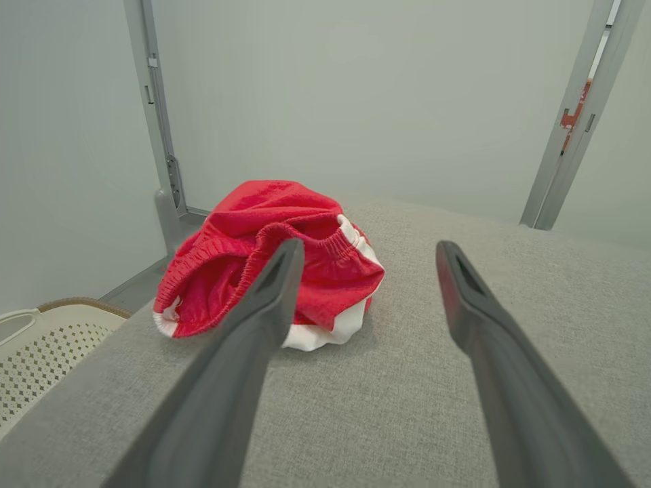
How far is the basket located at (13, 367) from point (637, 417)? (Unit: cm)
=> 82.6
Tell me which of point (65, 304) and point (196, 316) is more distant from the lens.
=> point (65, 304)
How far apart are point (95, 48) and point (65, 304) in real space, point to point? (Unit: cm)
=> 44.8
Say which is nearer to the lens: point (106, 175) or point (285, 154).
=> point (106, 175)
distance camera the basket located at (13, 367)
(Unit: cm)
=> 58.1
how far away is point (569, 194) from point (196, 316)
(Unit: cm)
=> 76.5
